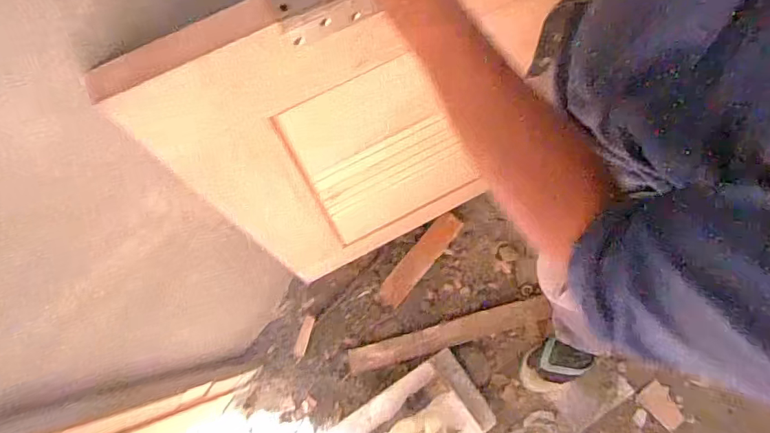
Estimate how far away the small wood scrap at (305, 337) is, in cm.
126.4
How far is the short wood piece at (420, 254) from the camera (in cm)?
125.8
